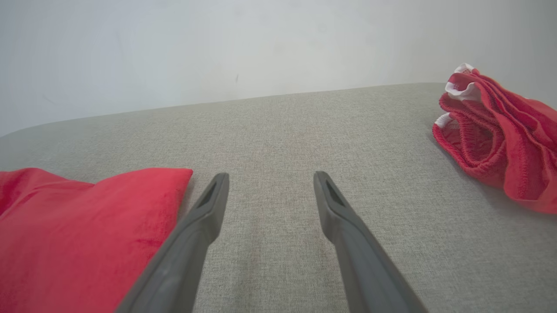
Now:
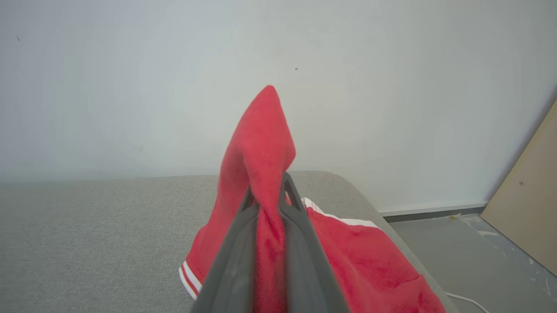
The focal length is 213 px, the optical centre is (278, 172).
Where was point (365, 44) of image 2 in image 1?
out of view
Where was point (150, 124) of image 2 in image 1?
[242, 50]
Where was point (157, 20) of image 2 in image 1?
out of view
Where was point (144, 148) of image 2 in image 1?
[237, 78]
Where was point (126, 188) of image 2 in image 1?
[237, 101]
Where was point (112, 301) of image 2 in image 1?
[269, 165]
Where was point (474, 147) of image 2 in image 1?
out of view
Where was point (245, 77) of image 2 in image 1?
out of view
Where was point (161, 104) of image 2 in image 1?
[252, 26]
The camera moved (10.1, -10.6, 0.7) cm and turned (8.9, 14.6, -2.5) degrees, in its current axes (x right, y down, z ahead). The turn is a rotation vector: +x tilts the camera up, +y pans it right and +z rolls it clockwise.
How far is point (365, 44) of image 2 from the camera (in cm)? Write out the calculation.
Match in image 1: out of view, so can't triangulate
Estimated depth: about 49.1 cm
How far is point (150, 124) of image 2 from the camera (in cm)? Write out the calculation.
Match in image 1: (242, 50)
Lens distortion: small
Corrected for the turn = (242, 50) rotated by (-8.9, -14.6, 2.5) degrees = (192, 81)
Parallax in y = 81 - 124 = -43 px
Pixels from centre = 81 - 172 = -91 px
Depth = (focal length * move down - pixels from centre * move ahead) / parallax = (213 * (-10.6) - (-91) * 0.7) / (-43) = (-2257.8 - (-63.7)) / (-43) = -2194.1 / (-43) = 51.0 cm
